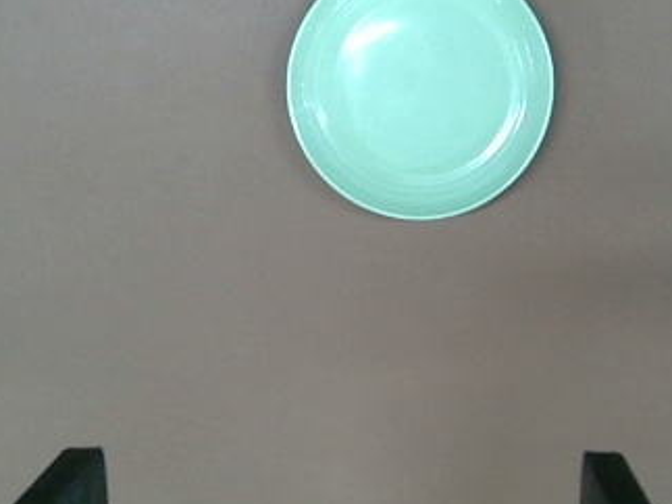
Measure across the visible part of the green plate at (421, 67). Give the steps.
Actual size ≈ 19.8 cm
Opposite edges: (288, 86), (552, 86)
Apparent size = 552 − 288 = 264 px
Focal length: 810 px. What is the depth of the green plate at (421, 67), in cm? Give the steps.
Depth = focal length × actual size / apparent size = 810 × 19.8 / 264 = 60.8 cm
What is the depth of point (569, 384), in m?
0.66
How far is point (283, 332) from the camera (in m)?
0.67
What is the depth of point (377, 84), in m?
0.63
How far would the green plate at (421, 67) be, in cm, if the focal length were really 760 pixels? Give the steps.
Depth = focal length × actual size / apparent size = 760 × 19.8 / 264 = 57.0 cm
